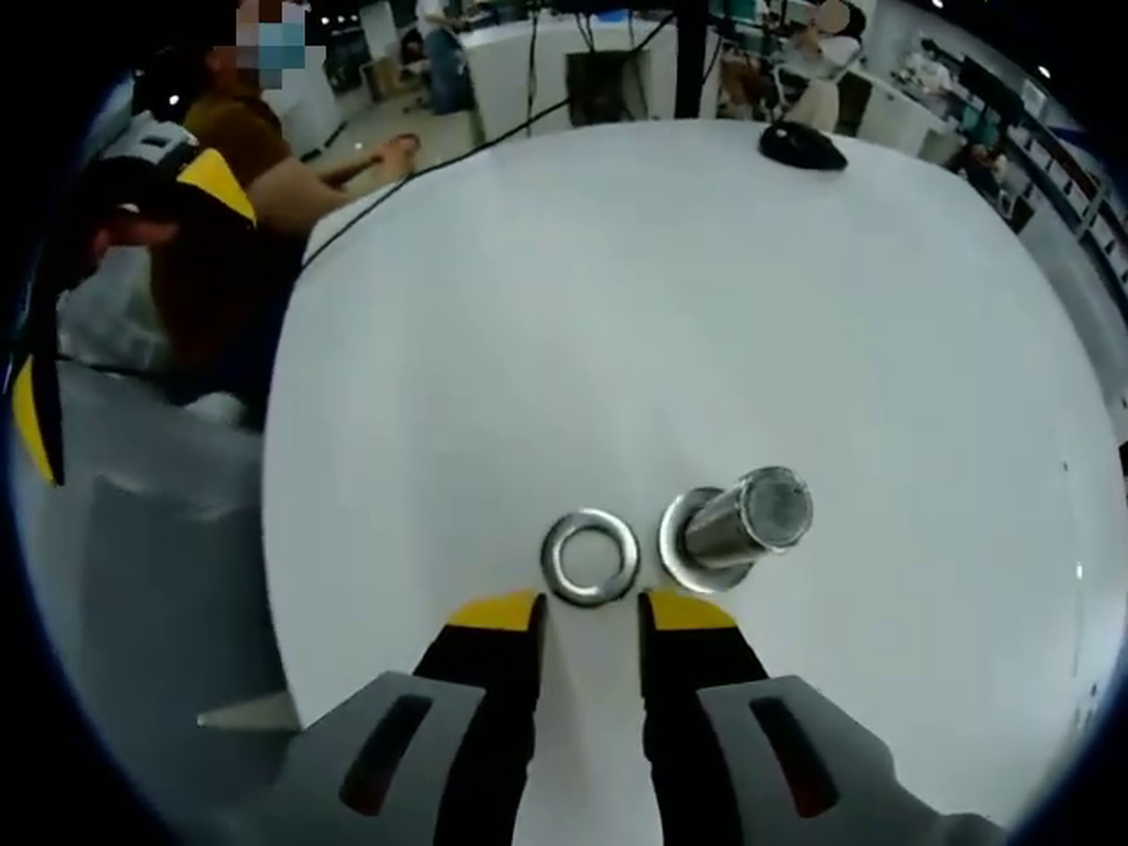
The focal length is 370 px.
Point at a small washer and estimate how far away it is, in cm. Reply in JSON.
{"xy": [589, 519], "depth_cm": 13.6}
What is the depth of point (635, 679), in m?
0.111
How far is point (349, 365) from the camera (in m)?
0.177
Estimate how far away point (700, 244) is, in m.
0.192
